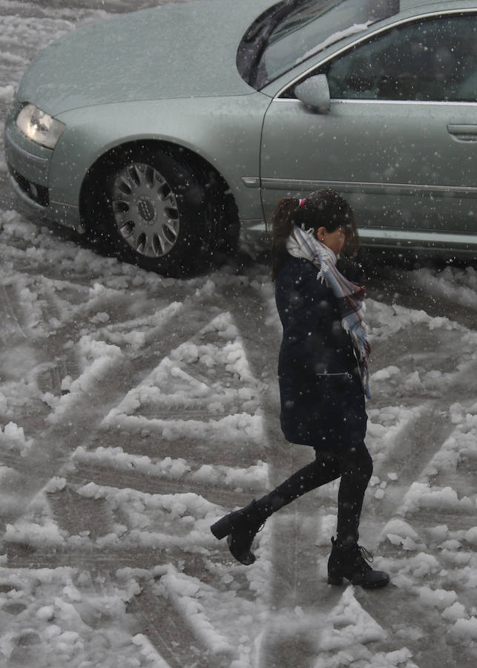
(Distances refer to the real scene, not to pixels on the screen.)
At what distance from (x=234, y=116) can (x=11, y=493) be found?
121 inches

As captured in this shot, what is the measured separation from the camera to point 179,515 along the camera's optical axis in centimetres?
834

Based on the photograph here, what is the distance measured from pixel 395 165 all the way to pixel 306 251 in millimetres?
4134

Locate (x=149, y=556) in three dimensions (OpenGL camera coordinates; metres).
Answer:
(-0.36, -0.89, -7.94)

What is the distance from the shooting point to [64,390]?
986 centimetres

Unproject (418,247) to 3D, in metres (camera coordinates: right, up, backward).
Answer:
(1.00, 0.48, -11.02)

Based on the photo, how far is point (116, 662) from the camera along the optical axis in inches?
273

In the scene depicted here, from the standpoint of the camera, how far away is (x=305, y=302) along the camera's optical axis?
21.4 ft

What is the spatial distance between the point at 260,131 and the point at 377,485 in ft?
9.09

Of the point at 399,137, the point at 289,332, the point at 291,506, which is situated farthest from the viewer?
the point at 399,137

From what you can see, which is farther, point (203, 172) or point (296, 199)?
point (203, 172)

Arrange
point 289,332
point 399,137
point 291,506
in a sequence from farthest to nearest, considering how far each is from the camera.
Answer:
point 399,137 → point 291,506 → point 289,332

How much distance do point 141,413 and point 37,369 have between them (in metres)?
0.81

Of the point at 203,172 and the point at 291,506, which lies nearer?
the point at 291,506

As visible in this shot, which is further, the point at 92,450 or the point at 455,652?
the point at 92,450

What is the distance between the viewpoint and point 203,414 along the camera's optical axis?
31.3 ft

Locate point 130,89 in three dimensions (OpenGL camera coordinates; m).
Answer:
(-0.63, 1.42, -11.47)

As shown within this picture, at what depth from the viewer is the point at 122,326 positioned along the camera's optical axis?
1086cm

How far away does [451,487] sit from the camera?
8602mm

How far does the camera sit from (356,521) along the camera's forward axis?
721 centimetres

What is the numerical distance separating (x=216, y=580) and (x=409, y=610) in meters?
0.81

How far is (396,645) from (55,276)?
5.26m

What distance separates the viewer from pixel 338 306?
6562mm
